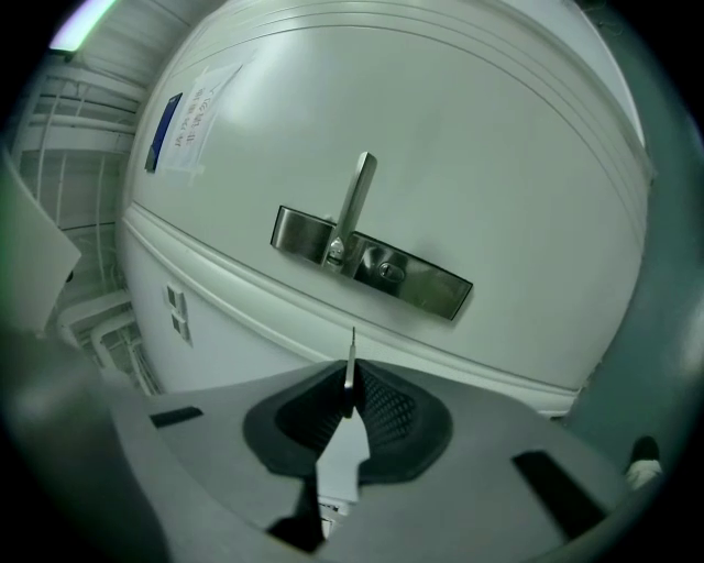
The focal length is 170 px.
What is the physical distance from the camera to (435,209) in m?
0.213

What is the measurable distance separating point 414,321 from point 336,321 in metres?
0.133

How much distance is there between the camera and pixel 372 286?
0.815ft

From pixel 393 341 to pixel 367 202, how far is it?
0.759 feet

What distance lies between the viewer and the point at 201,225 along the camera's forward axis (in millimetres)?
290

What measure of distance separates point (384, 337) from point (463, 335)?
14.2cm

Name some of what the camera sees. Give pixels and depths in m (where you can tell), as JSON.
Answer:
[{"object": "lock plate", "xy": [380, 267], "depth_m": 0.238}, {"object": "key", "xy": [352, 351]}]

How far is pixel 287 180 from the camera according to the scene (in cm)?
23.8

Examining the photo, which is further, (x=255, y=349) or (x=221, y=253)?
(x=255, y=349)

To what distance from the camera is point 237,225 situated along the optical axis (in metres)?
0.274

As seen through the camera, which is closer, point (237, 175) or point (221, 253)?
point (237, 175)

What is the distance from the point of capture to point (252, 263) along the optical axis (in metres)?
0.287

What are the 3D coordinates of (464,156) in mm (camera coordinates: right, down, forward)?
(167, -182, 185)

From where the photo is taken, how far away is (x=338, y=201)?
0.234 m

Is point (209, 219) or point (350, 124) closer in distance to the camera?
point (350, 124)

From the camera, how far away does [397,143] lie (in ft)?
0.650

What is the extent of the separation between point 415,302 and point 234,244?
1.138 feet

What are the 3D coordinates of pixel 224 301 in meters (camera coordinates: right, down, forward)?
(-0.267, 0.047, 0.297)
